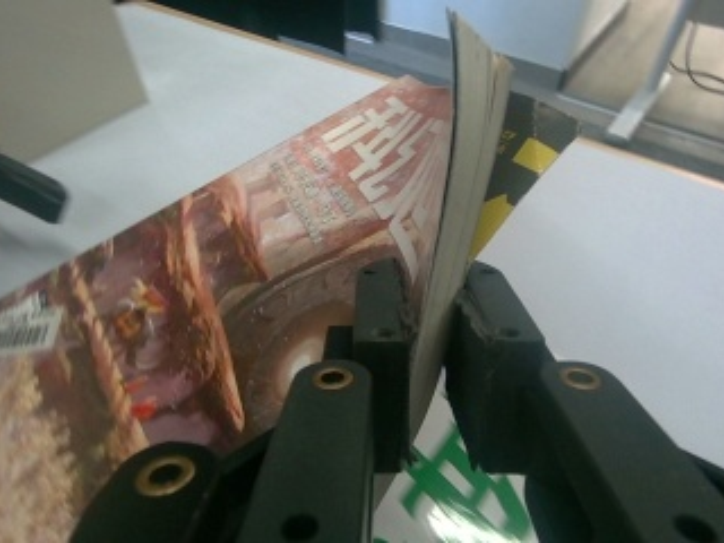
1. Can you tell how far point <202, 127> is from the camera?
~38.8 centimetres
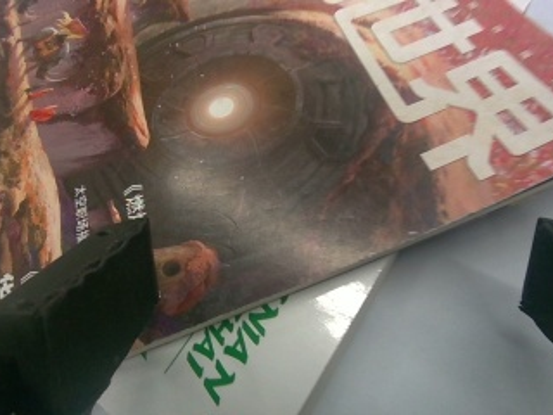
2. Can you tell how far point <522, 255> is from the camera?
~10.8 centimetres
